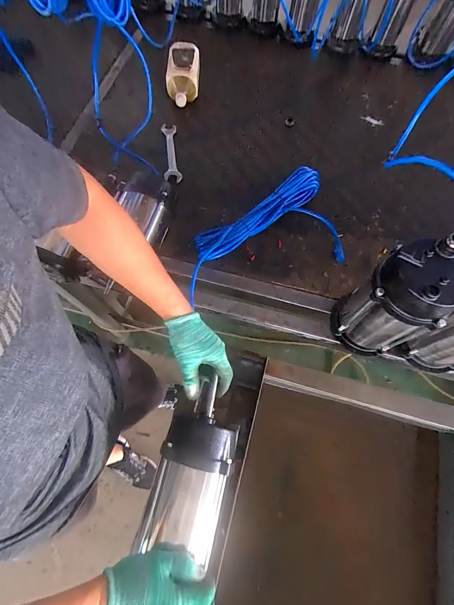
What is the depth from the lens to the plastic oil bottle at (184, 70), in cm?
85.9
